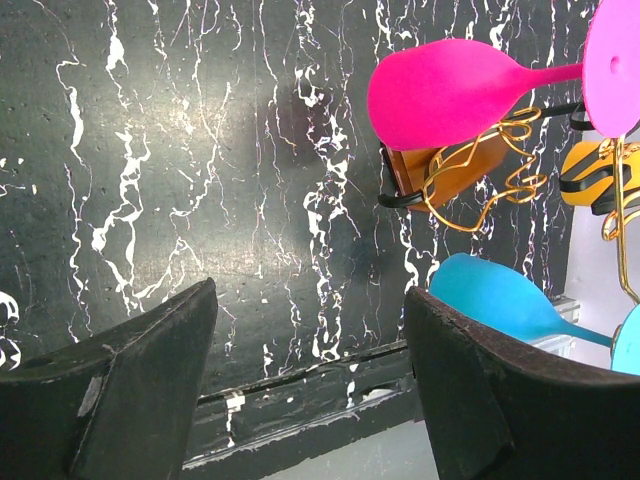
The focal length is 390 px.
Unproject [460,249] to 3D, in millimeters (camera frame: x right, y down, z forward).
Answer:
(217, 10, 574)

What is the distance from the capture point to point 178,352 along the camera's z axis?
0.361 ft

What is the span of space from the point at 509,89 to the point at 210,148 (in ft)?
0.862

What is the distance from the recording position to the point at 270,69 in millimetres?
397

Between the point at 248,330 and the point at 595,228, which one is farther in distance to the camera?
the point at 595,228

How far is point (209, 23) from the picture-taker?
36.2 centimetres

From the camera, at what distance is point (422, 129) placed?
29.7 centimetres

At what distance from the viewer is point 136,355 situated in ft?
0.277

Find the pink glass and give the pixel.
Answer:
(450,92)

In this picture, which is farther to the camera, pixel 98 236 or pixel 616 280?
pixel 616 280

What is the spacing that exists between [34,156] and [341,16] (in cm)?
33.0

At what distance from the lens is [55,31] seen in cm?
31.0

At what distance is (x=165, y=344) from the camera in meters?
0.100

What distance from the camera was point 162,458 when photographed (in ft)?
0.325

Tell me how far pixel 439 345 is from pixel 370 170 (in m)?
0.388

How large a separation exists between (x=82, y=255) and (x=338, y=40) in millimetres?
338

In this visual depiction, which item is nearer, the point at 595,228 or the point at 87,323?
the point at 87,323

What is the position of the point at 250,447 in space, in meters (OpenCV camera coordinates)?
(-0.074, 0.244, 0.464)
